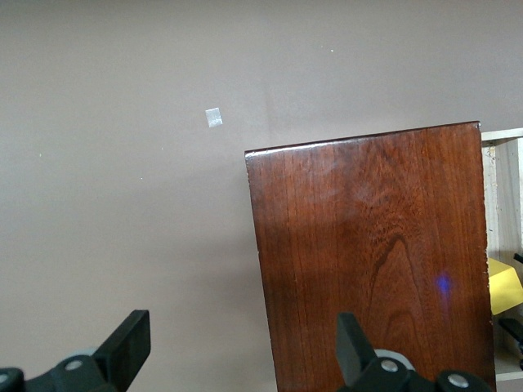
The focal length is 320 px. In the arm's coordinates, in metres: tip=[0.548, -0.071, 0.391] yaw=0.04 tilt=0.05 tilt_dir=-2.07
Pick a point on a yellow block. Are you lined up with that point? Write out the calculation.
Yellow block: pixel (503, 281)
Going straight down, the gripper lands at: (258, 234)
Offset right in the picture ≈ 0.303 m
Offset up in the picture ≈ -0.076 m
Picture right, in the arm's axes = (cos(yaw), sin(yaw)) = (cos(0.04), sin(0.04)) = (0.999, 0.040)
Picture up, in the arm's axes = (-sin(yaw), cos(yaw)) = (-0.040, 0.999)
Move = offset right × picture right + offset up × picture up = 0.303 × (0.999, 0.040) + (-0.076) × (-0.040, 0.999) = (0.306, -0.064) m
Goal = tip + move = (0.548, -0.071) + (0.306, -0.064) = (0.854, -0.135) m
Length of the move = √(0.306² + (-0.064)²) = 0.313 m
Lined up (within 0.02 m)? 0.313 ≥ 0.02, so no
